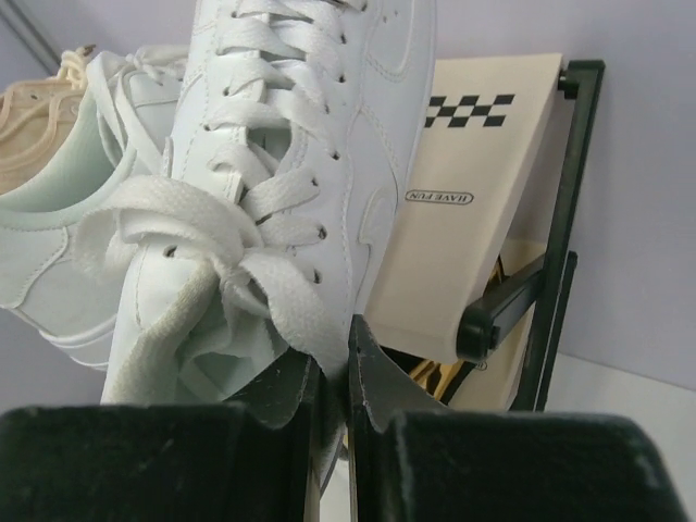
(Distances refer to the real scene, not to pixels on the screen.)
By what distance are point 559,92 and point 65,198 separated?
1.049ft

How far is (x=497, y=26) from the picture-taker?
309 millimetres

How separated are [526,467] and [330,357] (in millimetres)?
73

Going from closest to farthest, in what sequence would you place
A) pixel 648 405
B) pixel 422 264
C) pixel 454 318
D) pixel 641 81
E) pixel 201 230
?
pixel 201 230 → pixel 454 318 → pixel 422 264 → pixel 641 81 → pixel 648 405

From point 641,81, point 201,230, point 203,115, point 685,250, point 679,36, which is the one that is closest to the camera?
point 201,230

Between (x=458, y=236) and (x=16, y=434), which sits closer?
(x=16, y=434)

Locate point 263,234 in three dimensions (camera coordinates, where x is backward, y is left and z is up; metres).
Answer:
(-0.109, 0.022, 0.008)

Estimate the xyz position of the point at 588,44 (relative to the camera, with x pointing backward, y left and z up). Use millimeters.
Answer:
(-289, -165, 151)

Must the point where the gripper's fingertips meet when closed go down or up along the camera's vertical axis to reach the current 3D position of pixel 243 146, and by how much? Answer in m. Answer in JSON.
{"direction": "up", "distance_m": 0.052}

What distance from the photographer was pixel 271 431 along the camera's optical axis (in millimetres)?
41

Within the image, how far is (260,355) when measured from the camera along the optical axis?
111 mm

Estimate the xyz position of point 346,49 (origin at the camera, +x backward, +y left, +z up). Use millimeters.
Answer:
(-132, 0, 67)

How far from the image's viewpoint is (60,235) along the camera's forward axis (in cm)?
17.2

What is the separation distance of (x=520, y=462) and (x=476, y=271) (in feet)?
0.60

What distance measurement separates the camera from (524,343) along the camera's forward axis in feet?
1.27

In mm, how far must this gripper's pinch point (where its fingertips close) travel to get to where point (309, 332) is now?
49

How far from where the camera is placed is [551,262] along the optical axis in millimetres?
302

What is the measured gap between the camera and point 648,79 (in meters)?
0.29

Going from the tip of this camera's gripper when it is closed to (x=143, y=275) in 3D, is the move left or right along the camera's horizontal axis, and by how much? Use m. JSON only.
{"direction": "left", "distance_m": 0.048}

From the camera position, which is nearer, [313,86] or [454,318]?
[313,86]

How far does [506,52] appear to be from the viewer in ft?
1.04

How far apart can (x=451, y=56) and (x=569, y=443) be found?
36.4 cm

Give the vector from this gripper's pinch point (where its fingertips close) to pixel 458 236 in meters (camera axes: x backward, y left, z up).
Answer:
(-0.075, -0.062, 0.035)

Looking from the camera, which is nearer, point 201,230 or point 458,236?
point 201,230

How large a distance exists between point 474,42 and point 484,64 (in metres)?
0.02

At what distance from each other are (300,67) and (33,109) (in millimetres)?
295

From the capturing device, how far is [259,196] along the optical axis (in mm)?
110
